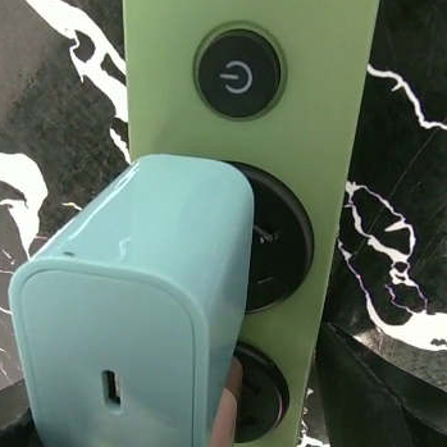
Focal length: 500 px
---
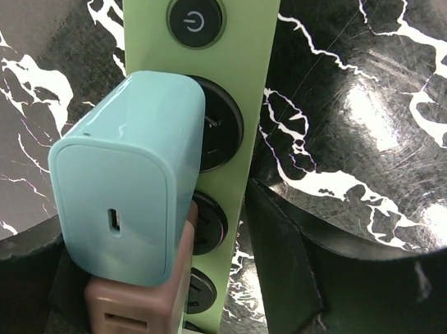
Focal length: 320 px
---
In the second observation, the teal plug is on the left.
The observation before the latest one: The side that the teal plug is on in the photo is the left.
